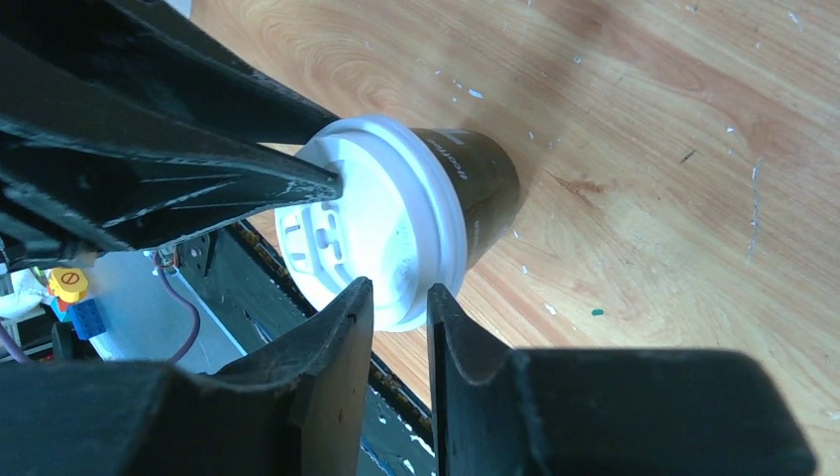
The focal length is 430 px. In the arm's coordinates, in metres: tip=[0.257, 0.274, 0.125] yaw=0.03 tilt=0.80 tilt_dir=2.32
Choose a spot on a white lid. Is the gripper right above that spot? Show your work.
White lid: pixel (386, 233)
Spot straight below the gripper: (404, 283)
Gap right in the picture: about -0.008 m
Gap up in the picture: about 0.017 m
Picture right, in the arm's axes = (cos(yaw), sin(yaw)) = (cos(0.03), sin(0.03)) = (1.000, 0.030)
Picture up, in the arm's axes = (-sin(yaw), cos(yaw)) = (-0.030, 1.000)
Move = gap right * picture right + gap up * picture up = -0.008 * (1.000, 0.030) + 0.017 * (-0.030, 1.000) = (-0.009, 0.017) m
Target = tip + move = (0.257, 0.274) + (-0.009, 0.017) = (0.248, 0.291) m
Length of the move = sqrt((-0.009)^2 + 0.017^2) = 0.019 m
Lined up (within 0.02 m)? 0.019 < 0.02, so yes
